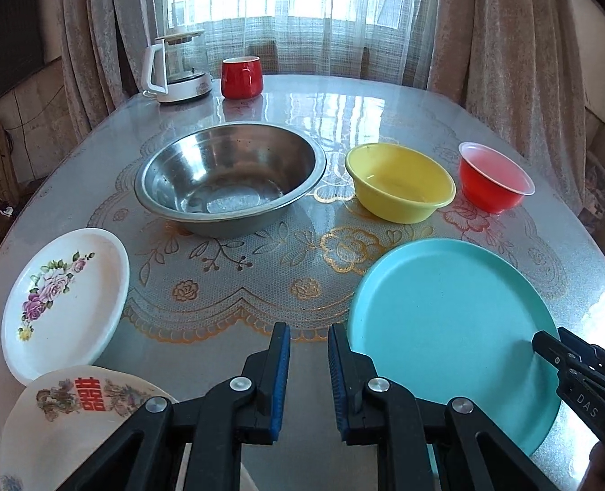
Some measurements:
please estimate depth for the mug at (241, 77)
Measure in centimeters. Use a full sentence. In camera coordinates, the mug at (241, 77) has a depth of 46.6cm.
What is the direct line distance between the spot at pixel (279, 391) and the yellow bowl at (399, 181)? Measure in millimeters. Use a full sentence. As the crow flies, the spot at pixel (279, 391) to the yellow bowl at (399, 181) is 282mm.
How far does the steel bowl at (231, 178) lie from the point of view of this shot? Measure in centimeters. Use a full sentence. Measured from the camera, the steel bowl at (231, 178) is 29.5cm away.
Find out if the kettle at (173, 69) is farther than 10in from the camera yep
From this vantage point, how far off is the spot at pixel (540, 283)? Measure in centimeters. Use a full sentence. Seen from the camera, the spot at pixel (540, 283) lies at a depth of 21.6cm.
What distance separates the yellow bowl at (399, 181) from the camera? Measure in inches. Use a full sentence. Along the camera's viewing axis, the yellow bowl at (399, 181) is 11.9in out.
